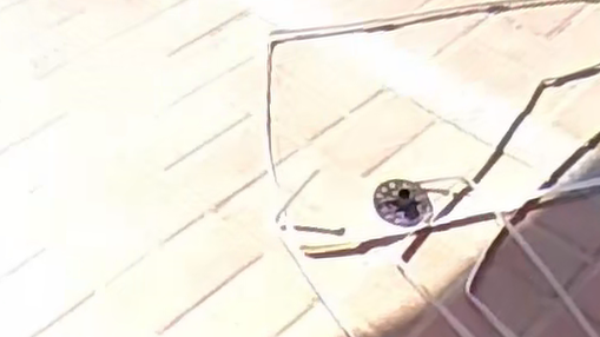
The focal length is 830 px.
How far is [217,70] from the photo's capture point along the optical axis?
1374 mm

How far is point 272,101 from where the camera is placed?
124.1 cm

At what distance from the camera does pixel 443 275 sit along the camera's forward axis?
108.6cm

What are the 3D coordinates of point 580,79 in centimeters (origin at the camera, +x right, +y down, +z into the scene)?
(41.9, -13.3, 137.7)

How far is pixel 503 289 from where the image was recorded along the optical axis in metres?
1.087

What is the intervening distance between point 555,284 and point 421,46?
1.549ft

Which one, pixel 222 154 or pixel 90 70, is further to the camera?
pixel 90 70

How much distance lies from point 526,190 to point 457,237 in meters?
0.128

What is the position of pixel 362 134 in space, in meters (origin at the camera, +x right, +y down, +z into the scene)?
(0.086, -0.048, 1.241)

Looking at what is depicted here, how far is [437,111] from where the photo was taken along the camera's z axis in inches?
50.62

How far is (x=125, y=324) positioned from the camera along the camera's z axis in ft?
3.369

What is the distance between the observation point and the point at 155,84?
1380 mm

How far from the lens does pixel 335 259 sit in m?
1.104

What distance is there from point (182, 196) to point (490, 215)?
1.351 feet

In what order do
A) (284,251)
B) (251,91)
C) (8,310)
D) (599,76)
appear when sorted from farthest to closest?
(599,76) > (251,91) > (284,251) > (8,310)

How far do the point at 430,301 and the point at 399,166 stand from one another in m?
0.216

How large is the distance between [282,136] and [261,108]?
5.7cm

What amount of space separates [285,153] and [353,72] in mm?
200

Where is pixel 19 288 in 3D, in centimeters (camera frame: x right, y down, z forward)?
(-35.6, 15.2, 101.5)

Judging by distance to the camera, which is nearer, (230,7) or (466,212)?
(466,212)

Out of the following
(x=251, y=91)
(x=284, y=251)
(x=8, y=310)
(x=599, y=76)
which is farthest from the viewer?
(x=599, y=76)

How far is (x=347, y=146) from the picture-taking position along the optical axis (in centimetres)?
122.2

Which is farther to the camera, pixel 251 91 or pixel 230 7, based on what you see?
pixel 230 7
